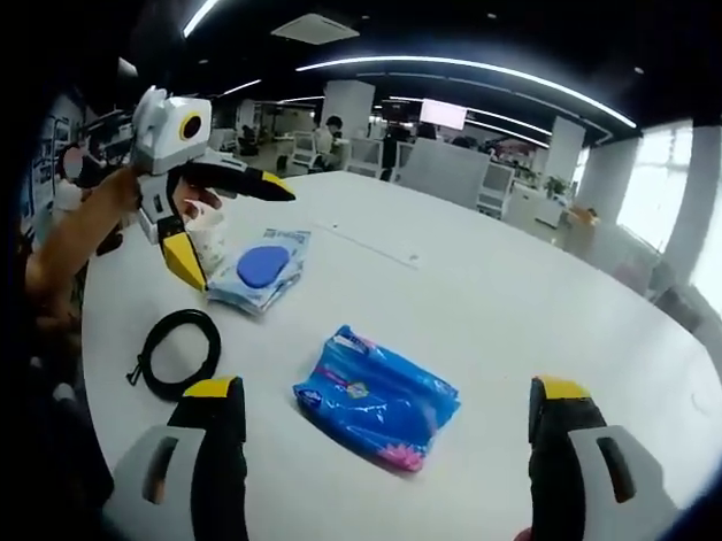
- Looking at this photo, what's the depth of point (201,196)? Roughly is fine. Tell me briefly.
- Point (201,196) is at a depth of 22 centimetres.
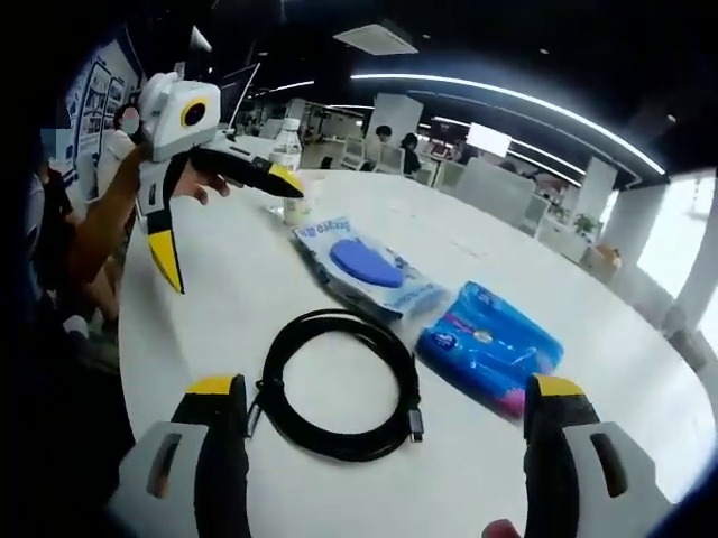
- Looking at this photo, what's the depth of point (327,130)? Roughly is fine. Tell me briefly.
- Point (327,130) is at a depth of 443 centimetres.
